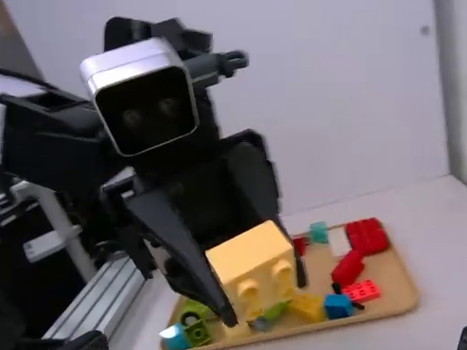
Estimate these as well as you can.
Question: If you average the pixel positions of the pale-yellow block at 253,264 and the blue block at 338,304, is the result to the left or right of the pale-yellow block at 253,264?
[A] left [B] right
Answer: B

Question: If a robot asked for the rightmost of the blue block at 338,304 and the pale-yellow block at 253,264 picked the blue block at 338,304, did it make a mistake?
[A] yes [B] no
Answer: B

